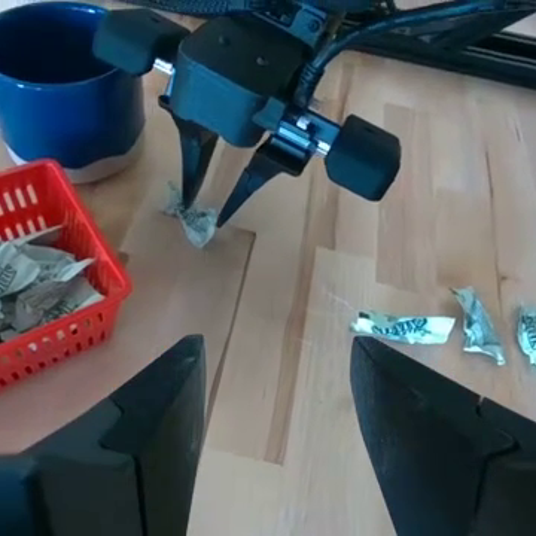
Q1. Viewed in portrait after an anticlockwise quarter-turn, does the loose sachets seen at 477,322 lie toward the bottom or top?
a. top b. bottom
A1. a. top

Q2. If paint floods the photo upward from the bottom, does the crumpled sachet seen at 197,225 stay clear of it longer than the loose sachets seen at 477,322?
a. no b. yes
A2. b. yes

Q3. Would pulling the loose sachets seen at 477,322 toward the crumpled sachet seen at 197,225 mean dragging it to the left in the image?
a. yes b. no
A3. a. yes

